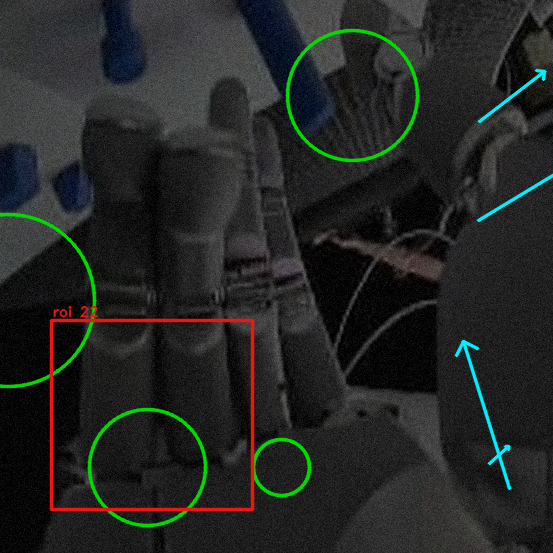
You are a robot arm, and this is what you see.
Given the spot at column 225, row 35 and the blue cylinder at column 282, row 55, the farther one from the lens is the spot at column 225, row 35.
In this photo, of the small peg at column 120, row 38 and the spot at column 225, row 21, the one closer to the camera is the small peg at column 120, row 38.
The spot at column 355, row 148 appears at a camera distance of 415 millimeters.
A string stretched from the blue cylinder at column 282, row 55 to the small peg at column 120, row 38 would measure 52 millimeters.
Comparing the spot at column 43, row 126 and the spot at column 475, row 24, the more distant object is the spot at column 475, row 24.
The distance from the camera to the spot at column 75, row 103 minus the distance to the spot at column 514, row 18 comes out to -99 millimeters.
